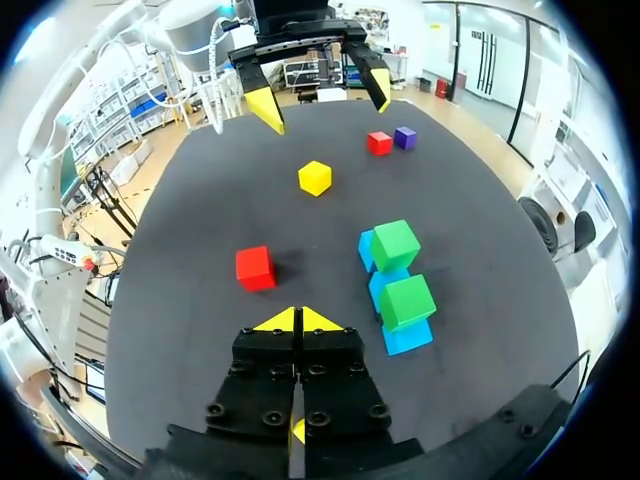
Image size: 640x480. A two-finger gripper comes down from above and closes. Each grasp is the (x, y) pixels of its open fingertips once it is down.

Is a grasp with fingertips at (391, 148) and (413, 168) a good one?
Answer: No

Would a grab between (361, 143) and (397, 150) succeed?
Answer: Yes

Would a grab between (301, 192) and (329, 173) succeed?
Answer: Yes

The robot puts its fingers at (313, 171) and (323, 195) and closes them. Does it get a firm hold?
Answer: Yes

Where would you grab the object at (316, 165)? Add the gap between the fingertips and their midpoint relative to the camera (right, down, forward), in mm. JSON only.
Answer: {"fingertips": [[294, 175], [338, 191]], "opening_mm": 70, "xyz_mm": [13, -67, 278]}

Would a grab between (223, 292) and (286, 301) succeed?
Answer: No

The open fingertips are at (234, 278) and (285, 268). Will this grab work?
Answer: Yes

